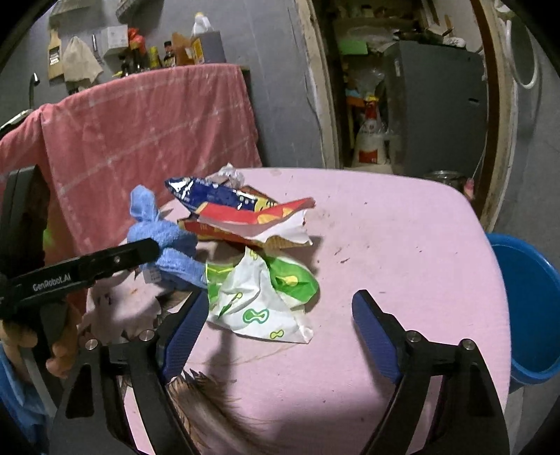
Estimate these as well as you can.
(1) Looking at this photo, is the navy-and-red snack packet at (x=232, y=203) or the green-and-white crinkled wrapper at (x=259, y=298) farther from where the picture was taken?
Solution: The navy-and-red snack packet.
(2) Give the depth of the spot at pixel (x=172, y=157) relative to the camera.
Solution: 37.4 cm.
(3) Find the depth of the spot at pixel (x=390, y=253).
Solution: 16.5 cm.
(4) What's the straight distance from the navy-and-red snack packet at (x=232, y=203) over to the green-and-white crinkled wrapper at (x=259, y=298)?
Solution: 10.1 cm.
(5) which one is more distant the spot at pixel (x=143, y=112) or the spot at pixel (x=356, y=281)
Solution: The spot at pixel (x=143, y=112).
